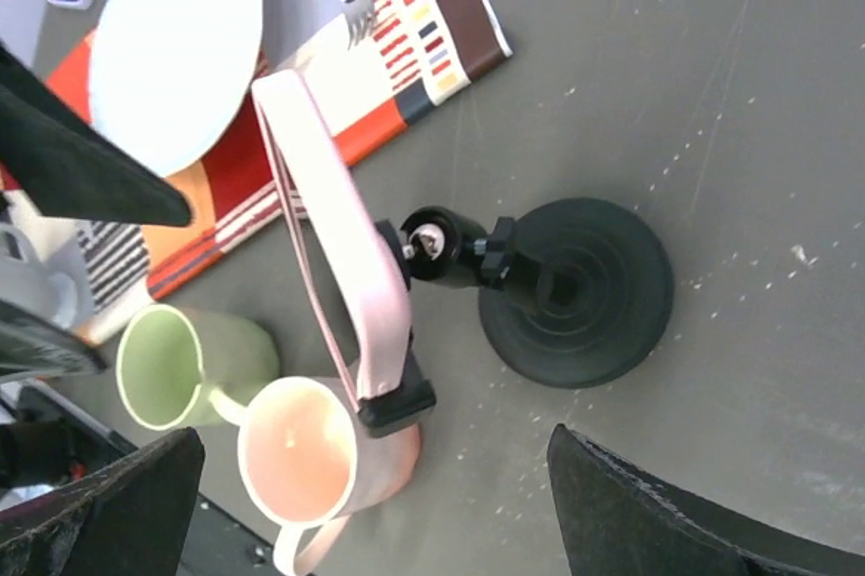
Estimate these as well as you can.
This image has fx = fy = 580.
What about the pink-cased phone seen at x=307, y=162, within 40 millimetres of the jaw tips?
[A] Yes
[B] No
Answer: B
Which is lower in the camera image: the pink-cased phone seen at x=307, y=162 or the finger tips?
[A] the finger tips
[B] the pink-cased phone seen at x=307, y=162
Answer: A
